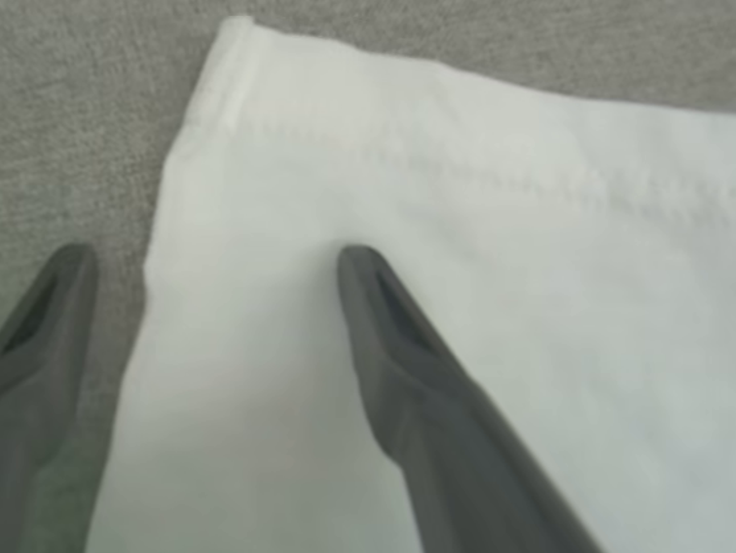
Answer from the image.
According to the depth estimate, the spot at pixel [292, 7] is 12 cm from the camera.
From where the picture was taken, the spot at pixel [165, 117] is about 11 cm away.
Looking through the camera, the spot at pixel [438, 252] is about 11 cm away.
